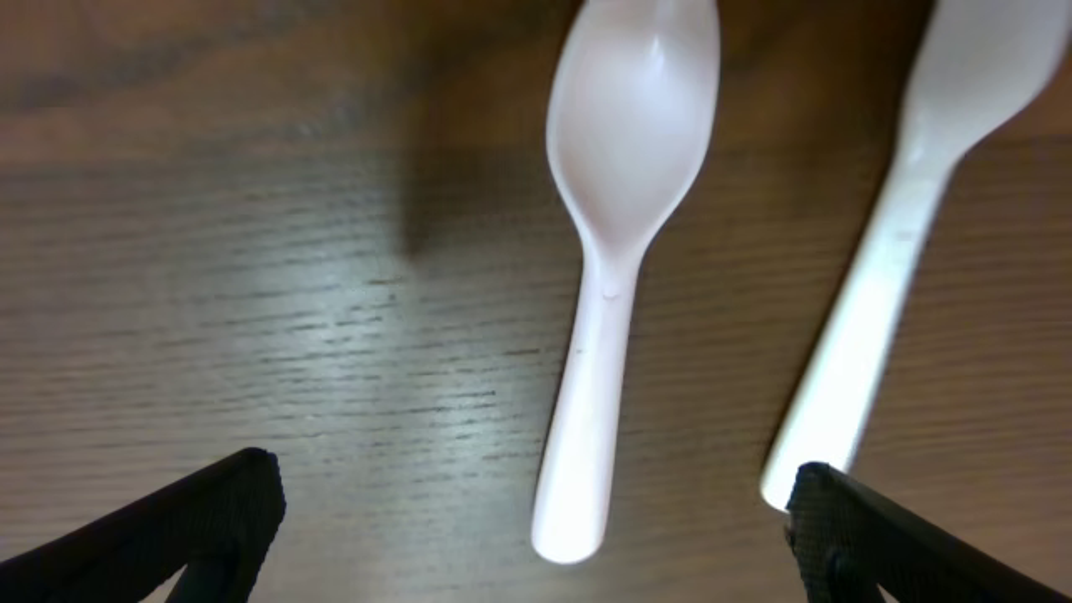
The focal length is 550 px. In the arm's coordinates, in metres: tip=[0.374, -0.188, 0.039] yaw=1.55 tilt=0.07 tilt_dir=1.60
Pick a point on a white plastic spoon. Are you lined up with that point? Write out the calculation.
White plastic spoon: pixel (992, 51)
Where the gripper would land: (519, 354)
Gap right in the image ≈ 0.094 m
Gap up in the image ≈ 0.071 m
Image right, in the arm's axes = (cos(yaw), sin(yaw)) = (cos(1.55), sin(1.55)) = (0.021, 1.000)
Image up, in the arm's axes = (-sin(yaw), cos(yaw)) = (-1.000, 0.021)
Move = gap right × image right + gap up × image up = 0.094 × (0.021, 1.000) + 0.071 × (-1.000, 0.021) = (-0.069, 0.095) m
New position = tip + move = (0.374, -0.188) + (-0.069, 0.095) = (0.305, -0.093) m
Length of the move = √((-0.069)² + 0.095²) = 0.117 m
Lined up (within 0.02 m)? 0.117 ≥ 0.02, so no
